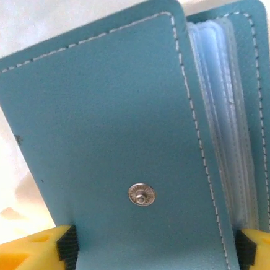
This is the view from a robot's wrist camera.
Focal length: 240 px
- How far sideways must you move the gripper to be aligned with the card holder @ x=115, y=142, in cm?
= 1.2 to the left
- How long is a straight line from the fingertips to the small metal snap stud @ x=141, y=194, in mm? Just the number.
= 26
